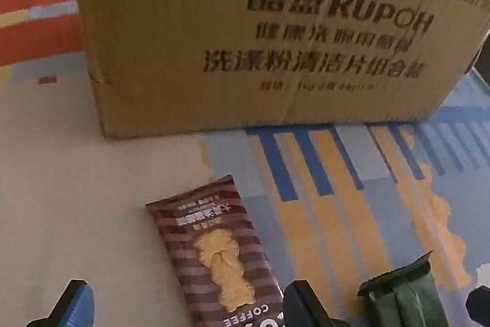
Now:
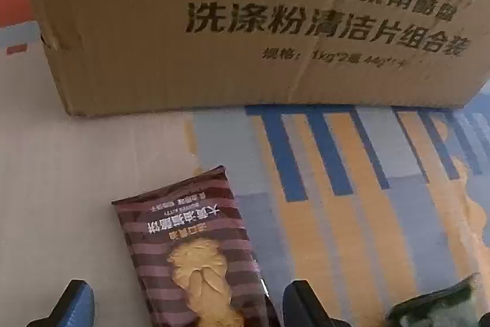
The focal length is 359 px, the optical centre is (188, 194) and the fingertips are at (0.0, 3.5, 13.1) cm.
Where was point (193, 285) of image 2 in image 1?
[214, 264]
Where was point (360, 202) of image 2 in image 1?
[340, 200]
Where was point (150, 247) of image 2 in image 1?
[179, 236]
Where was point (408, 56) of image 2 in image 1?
[374, 82]
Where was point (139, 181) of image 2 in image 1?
[165, 188]
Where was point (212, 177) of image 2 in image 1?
[223, 183]
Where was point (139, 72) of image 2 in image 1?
[165, 102]
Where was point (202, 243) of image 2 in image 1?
[219, 232]
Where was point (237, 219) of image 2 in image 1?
[244, 213]
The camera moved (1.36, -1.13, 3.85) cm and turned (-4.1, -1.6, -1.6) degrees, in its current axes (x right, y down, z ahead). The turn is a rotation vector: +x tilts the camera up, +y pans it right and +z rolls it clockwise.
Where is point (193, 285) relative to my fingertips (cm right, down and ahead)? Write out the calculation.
Same point in image 1: (214, 264)
Lens distortion: small
Without the rotation = (214, 264) rotated by (4.1, 1.6, 1.6) degrees = (222, 239)
Parallax in y = 239 - 285 = -46 px
Pixels from centre = 239 - 194 = 45 px
Depth = (focal length * move down - pixels from centre * move ahead) / parallax = (359 * (-1.13) - 45 * 3.85) / (-46) = (-405.67 - 173.25) / (-46) = -578.92 / (-46) = 12.6 cm
Right of the camera = (x - centre x) * depth / focal length = (193 - 188) * 12.6 / 359 = 0.2 cm
Down from the camera = (y - centre y) * depth / focal length = (285 - 194) * 12.6 / 359 = 3.2 cm
From the fingertips = (right, down, depth) - fingertips = (0.2, 3.2, 12.6) - (0.0, 3.5, 13.1) = (0.2, -0.3, -0.5) cm
Is that point where the fingertips would close? yes
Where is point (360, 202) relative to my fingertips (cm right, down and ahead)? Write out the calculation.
Same point in image 1: (340, 200)
Lens distortion: significant, but it mostly cancels in the depth
Without the rotation = (340, 200) rotated by (4.1, 1.6, 1.6) degrees = (352, 179)
Parallax in y = 179 - 202 = -23 px
Pixels from centre = 179 - 194 = -15 px
Depth = (focal length * move down - pixels from centre * move ahead) / parallax = (359 * (-1.13) - (-15) * 3.85) / (-23) = (-405.67 - (-57.75)) / (-23) = -347.92 / (-23) = 15.1 cm
Right of the camera ~ 7.9 cm
Down from the camera ~ 0.4 cm
From the fingertips = (right, down, depth) - fingertips = (7.9, 0.4, 15.1) - (0.0, 3.5, 13.1) = (7.9, -3.1, 2.0) cm
Is that point where the fingertips would close? no
